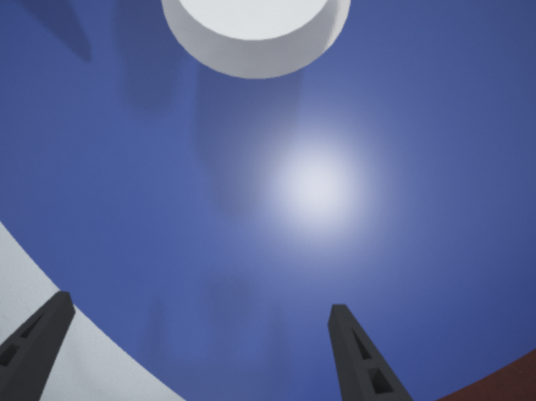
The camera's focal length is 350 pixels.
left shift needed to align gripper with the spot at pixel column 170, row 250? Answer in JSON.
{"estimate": true}
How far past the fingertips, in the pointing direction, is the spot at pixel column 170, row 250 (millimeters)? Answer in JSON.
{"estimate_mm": 122}
